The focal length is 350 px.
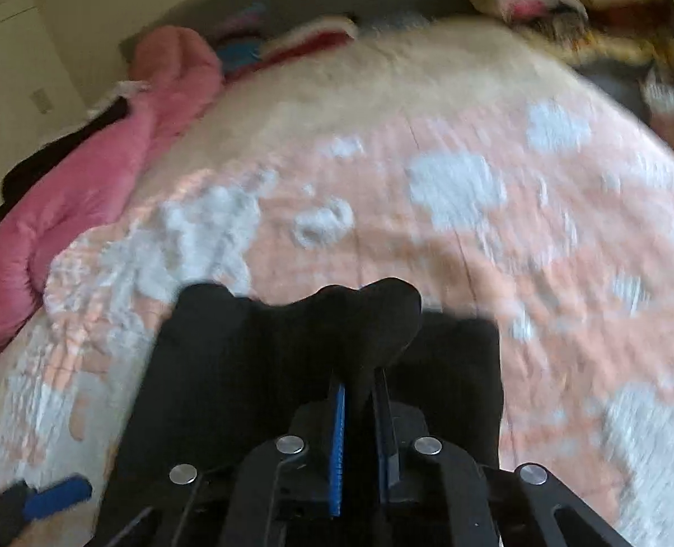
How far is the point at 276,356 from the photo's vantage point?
17.0 cm

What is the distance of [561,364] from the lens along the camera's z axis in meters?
0.161

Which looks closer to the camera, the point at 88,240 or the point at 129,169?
the point at 88,240

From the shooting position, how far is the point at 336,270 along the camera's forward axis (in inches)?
10.86

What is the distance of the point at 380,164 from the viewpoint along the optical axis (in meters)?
0.381

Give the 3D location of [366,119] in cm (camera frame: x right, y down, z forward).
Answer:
(4.4, -24.9, 51.3)

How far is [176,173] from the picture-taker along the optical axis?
659 mm

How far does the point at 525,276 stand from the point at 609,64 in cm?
132.4

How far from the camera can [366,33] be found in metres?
1.303

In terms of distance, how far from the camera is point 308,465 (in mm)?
70

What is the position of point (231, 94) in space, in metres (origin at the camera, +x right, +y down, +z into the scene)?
(-0.410, -0.689, 1.148)

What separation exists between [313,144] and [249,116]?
396 millimetres

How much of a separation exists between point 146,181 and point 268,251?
0.591 meters

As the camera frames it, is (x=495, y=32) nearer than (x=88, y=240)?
No

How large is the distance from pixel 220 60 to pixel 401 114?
134.2 cm

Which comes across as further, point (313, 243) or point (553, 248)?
point (313, 243)

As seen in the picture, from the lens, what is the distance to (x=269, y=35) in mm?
1405
